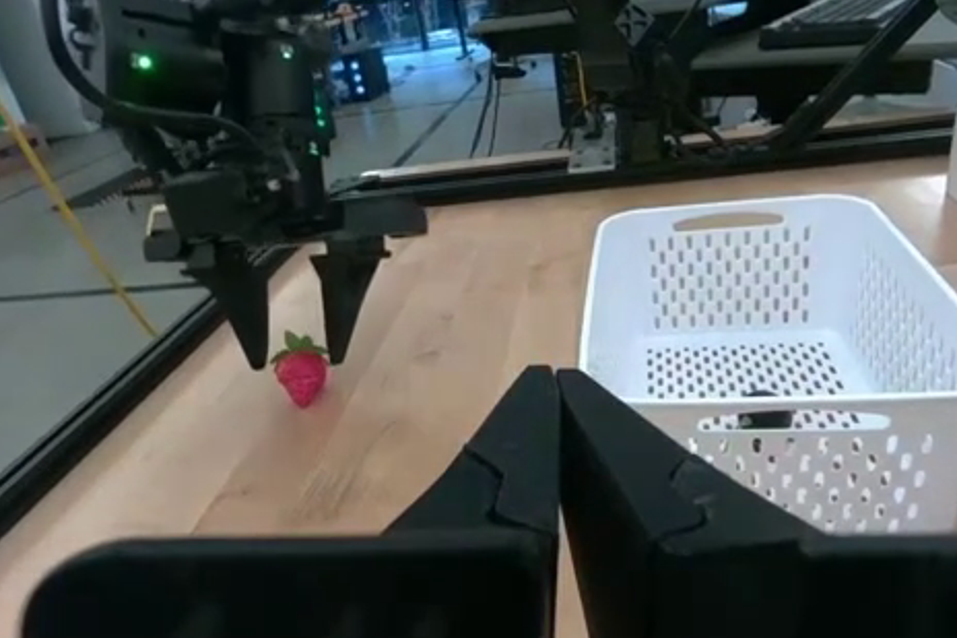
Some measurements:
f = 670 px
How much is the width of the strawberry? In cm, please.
Around 3.4 cm.
